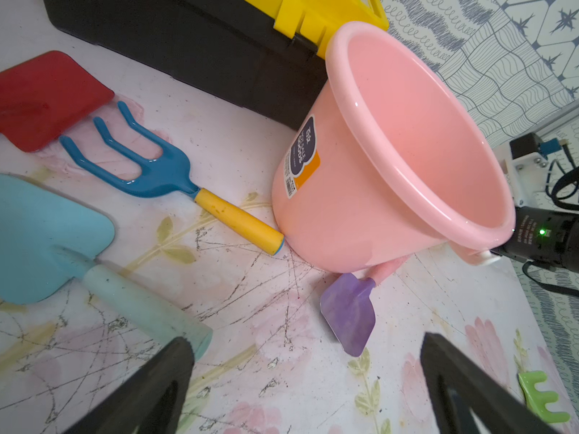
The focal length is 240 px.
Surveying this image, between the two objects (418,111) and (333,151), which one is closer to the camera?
(333,151)

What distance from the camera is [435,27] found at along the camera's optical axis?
466 millimetres

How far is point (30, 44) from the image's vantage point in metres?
0.261

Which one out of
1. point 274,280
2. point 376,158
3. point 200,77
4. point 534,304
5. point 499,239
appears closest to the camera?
point 376,158

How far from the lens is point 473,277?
471 mm

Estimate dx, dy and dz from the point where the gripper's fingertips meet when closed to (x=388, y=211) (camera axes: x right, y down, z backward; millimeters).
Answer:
(64, -52, -74)

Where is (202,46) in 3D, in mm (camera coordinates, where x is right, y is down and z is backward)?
(-99, -183, -284)

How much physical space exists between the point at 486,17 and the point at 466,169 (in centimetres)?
42.1

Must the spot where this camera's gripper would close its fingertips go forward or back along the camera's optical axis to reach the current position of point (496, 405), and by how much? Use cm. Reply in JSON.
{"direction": "back", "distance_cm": 3.8}

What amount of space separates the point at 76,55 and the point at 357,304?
0.415 m

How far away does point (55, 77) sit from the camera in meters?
0.245

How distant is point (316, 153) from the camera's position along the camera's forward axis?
0.202 meters

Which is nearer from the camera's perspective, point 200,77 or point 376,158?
point 376,158

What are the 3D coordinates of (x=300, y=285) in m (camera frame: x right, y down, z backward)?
(0.014, 0.075, -0.285)

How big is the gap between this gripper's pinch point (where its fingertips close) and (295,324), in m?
0.179

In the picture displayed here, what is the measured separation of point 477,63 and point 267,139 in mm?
533

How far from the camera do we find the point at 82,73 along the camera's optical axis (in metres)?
0.256

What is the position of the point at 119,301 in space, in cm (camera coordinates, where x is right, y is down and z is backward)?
(-12.4, 5.8, -19.1)

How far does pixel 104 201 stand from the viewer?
234 millimetres

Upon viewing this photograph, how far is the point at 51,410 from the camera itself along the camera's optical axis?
0.557ft

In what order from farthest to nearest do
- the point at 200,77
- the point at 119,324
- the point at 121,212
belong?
the point at 200,77 > the point at 121,212 > the point at 119,324

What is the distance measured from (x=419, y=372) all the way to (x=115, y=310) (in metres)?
0.348

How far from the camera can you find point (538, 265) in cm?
24.9

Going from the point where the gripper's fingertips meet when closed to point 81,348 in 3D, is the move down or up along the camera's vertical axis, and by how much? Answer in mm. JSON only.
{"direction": "down", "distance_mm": 40}

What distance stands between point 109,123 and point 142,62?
0.096m

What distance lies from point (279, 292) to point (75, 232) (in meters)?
0.185

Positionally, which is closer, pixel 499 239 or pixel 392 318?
pixel 499 239
